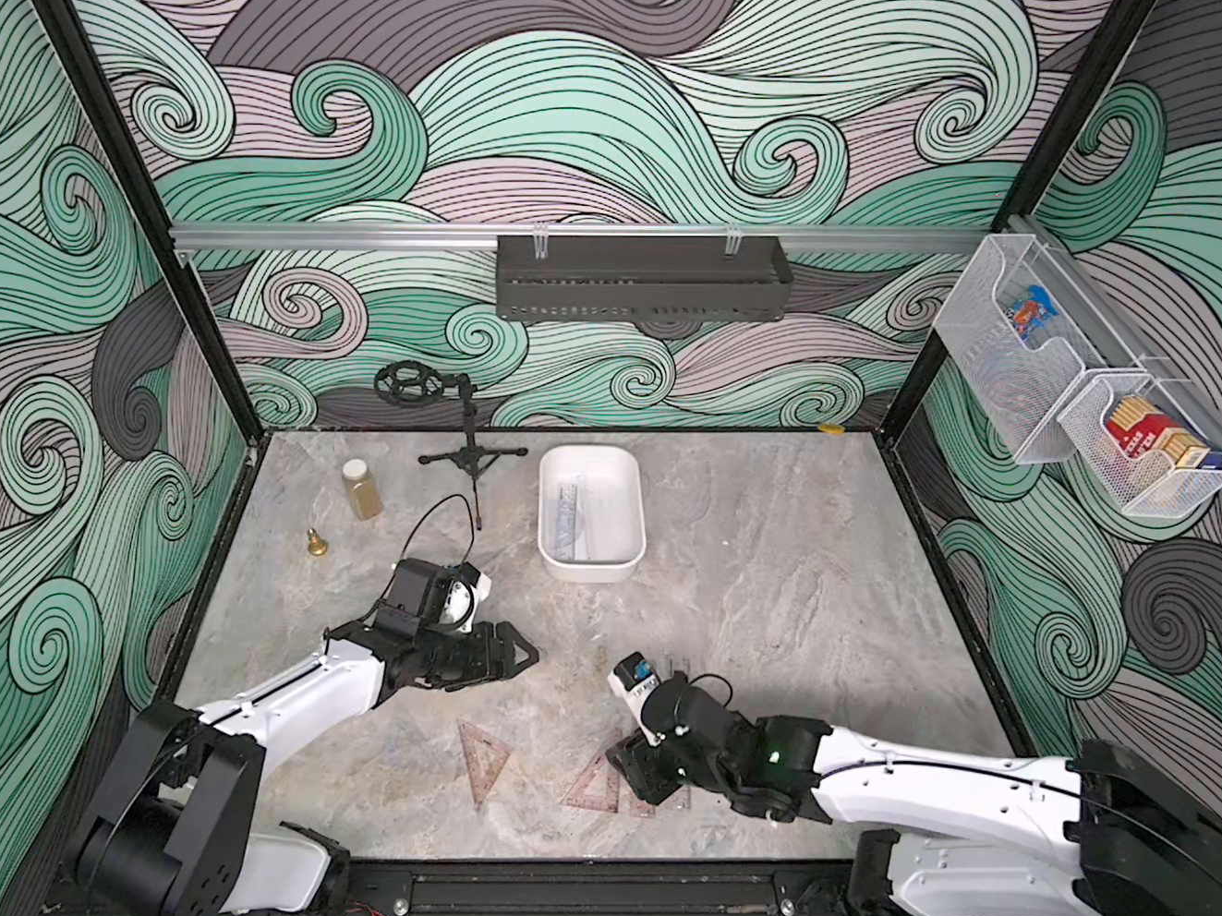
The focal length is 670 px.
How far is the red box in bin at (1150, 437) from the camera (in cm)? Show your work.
Physical size ≈ 8.7 cm
Edges: (1114, 408), (1187, 466)
Size in pixels = sqrt((1187 - 1114)^2 + (466 - 408)^2) = 93 px
Distance from the camera = focal length * physical size / size in pixels = 670 * 8.7 / 93 = 62.7 cm
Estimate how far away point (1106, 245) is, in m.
0.807
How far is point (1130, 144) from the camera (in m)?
0.773
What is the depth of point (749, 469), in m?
1.182
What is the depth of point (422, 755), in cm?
86.0
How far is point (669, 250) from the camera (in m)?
0.964
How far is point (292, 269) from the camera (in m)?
1.027
